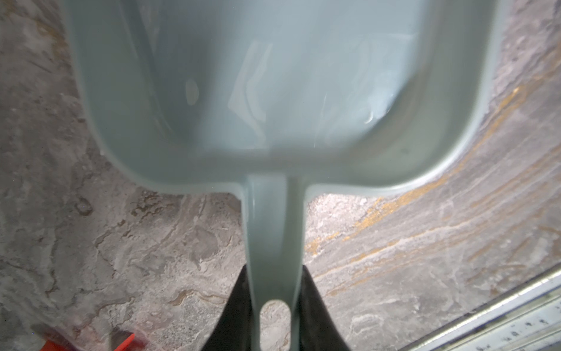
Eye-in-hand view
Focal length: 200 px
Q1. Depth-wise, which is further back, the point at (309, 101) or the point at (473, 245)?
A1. Between the point at (309, 101) and the point at (473, 245), the greater distance from the camera belongs to the point at (473, 245).

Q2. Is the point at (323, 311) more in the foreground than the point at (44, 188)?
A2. yes

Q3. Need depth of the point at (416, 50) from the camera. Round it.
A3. The depth of the point at (416, 50) is 0.07 m.

